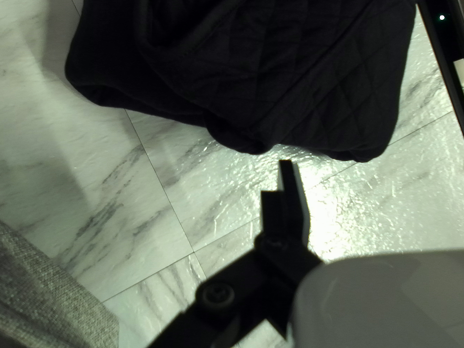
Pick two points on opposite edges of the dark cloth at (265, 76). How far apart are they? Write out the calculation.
Actual size ≈ 23.0 cm
Edges: (66, 76), (402, 76)
Size in pixels = 402 - 66 = 336 px
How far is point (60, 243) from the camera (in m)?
0.25
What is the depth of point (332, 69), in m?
0.23
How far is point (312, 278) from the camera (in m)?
0.07
